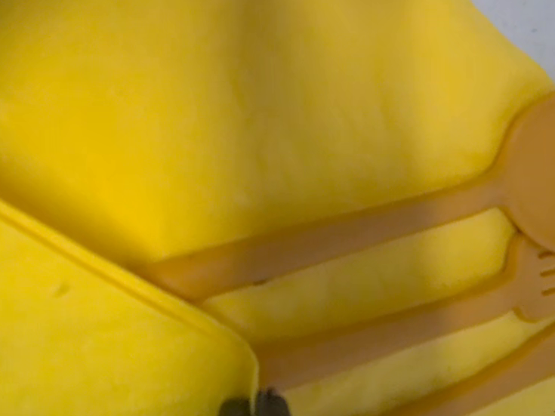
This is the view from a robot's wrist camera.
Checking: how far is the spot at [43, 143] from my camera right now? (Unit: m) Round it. 0.09
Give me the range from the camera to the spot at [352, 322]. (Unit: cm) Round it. 12
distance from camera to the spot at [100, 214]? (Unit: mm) 94
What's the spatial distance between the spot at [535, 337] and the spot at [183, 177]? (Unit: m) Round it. 0.10
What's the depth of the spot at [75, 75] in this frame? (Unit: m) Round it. 0.09
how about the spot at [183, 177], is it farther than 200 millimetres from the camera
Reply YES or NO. NO.
